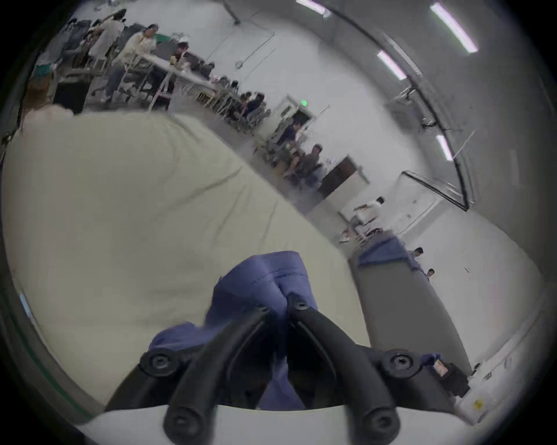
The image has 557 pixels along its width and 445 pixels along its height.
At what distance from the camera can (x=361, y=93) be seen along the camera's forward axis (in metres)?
4.928

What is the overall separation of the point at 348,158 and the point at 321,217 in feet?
11.945

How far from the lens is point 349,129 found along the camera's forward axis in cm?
578.0

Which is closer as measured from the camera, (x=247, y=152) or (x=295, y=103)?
(x=247, y=152)

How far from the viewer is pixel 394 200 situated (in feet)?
22.304

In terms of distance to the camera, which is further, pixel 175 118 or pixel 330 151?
pixel 330 151

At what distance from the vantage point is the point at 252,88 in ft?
17.845

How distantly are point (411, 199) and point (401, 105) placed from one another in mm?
6004

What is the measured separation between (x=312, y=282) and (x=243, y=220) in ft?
1.523

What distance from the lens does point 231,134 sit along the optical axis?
3.660 metres

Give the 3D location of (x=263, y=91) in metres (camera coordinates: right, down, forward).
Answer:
(-0.622, -5.504, 5.474)

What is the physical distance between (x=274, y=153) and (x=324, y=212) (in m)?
2.510

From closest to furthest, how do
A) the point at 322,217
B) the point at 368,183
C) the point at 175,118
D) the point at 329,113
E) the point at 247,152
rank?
the point at 175,118 < the point at 247,152 < the point at 322,217 < the point at 329,113 < the point at 368,183

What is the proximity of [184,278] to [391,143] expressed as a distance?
8301 mm

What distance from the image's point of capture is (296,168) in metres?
4.158

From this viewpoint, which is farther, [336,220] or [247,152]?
[336,220]

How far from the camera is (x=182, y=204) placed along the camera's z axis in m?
0.517

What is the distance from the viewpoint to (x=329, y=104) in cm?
543.6

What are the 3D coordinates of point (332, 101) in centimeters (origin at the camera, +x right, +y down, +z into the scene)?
(217.7, -496.7, 535.0)

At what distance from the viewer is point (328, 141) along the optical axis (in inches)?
243.10

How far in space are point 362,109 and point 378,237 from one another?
6.762 metres

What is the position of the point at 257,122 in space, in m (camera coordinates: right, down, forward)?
(-0.691, -3.242, 4.639)

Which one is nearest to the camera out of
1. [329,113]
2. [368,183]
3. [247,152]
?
[247,152]
